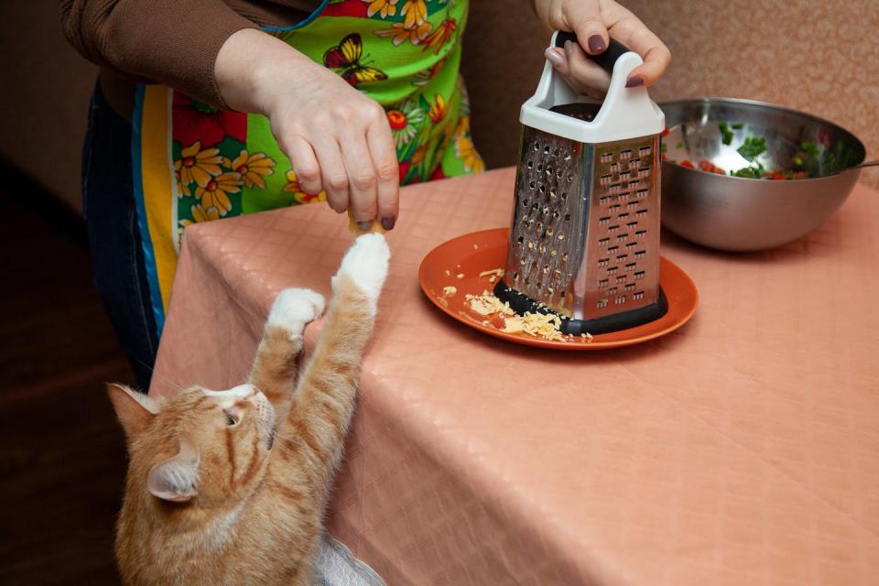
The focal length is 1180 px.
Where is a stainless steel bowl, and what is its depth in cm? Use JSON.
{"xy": [751, 197], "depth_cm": 99.5}
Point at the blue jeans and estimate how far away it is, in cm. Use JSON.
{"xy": [118, 235], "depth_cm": 118.6}
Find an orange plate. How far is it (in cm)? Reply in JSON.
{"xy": [495, 255], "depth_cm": 101.5}
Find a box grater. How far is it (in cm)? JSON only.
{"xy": [588, 202], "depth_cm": 88.3}
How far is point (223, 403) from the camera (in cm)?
95.7
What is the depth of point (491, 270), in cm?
99.5
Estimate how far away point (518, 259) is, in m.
0.942
